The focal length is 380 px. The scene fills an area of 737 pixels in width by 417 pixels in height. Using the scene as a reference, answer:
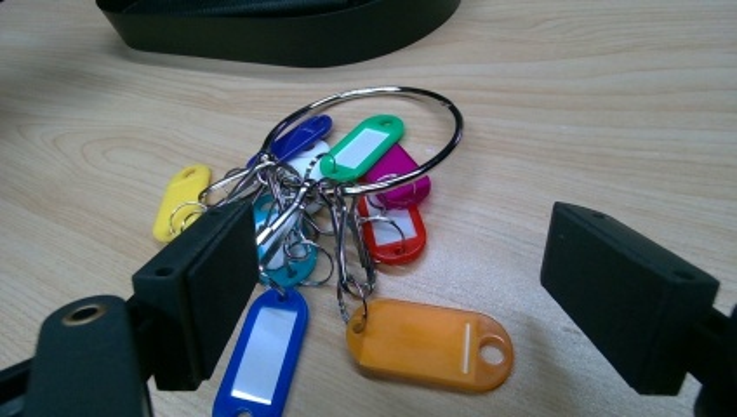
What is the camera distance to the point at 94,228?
0.174 meters

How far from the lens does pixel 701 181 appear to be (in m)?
0.128

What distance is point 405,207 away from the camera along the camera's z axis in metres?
0.140

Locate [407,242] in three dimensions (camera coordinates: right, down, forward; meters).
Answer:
(0.014, 0.012, 0.131)

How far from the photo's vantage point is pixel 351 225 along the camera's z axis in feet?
0.420

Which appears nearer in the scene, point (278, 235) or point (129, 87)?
point (278, 235)

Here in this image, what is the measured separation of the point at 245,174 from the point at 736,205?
0.172 meters

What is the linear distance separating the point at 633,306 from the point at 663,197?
8.5cm

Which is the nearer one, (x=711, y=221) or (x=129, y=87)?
(x=711, y=221)

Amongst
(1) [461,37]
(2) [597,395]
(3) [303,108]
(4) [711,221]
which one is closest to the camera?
(2) [597,395]

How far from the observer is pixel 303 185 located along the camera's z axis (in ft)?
0.423

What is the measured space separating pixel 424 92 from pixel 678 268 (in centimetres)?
13.7

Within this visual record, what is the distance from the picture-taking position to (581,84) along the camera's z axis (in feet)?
0.557

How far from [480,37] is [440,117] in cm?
6.9

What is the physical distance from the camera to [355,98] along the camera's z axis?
0.196m

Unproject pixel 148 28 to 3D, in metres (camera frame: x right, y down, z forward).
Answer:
(-0.153, -0.125, 0.261)

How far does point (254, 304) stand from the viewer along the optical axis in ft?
0.421

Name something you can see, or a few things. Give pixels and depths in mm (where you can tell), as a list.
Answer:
- blue tag [265, 346]: 119 mm
- orange tag [430, 343]: 108 mm
- big metal ring [383, 89]
